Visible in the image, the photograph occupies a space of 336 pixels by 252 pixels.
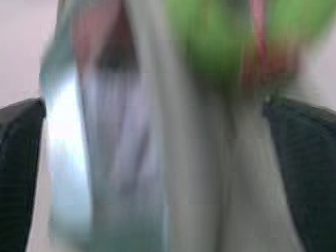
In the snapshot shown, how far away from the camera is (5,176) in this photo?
69mm

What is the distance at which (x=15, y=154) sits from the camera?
75mm

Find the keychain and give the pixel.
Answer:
(245,6)

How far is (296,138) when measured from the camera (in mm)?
92

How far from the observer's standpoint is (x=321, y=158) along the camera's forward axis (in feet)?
0.264

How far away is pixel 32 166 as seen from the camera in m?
0.087
